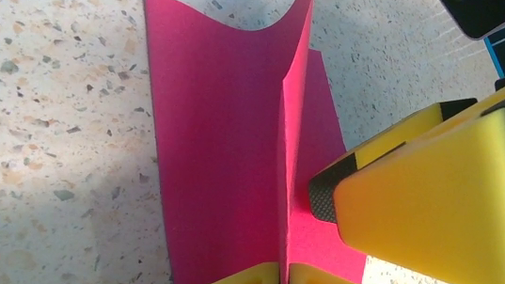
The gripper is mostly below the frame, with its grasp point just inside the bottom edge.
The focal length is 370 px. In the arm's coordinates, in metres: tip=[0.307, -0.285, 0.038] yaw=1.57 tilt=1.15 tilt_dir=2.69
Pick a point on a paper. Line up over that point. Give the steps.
Paper: at (222, 138)
Where the gripper would land: (284, 281)
Gap right in the picture ≈ -0.006 m
Gap up in the picture ≈ 0.050 m
Picture right, in the arm's axes = (cos(yaw), sin(yaw)) = (cos(1.57), sin(1.57)) = (0.001, 1.000)
Picture up, in the arm's axes = (-sin(yaw), cos(yaw)) = (-1.000, 0.001)
Move = gap right * picture right + gap up * picture up = -0.006 * (0.001, 1.000) + 0.050 * (-1.000, 0.001) = (-0.050, -0.006) m
Goal = tip + move = (0.307, -0.285) + (-0.050, -0.006) = (0.257, -0.291) m
Length of the move = sqrt((-0.050)^2 + (-0.006)^2) = 0.050 m
Lined up before the move (within 0.02 m)? 0.050 >= 0.02, so no
